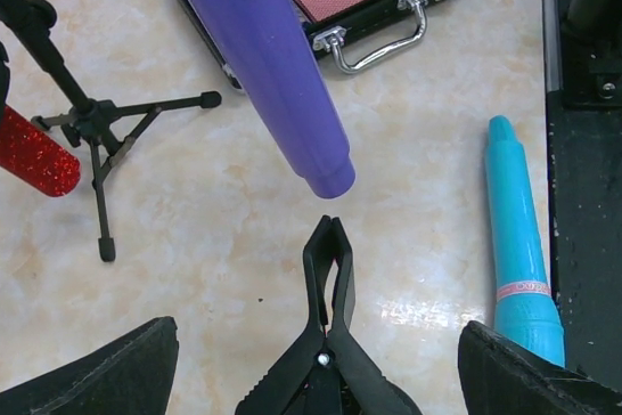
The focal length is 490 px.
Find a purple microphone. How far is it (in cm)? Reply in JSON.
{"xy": [252, 24], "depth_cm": 17.2}
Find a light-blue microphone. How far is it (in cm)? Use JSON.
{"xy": [526, 315], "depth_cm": 33.5}
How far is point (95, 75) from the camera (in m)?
0.539
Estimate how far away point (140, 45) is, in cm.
55.0
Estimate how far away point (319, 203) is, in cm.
43.7
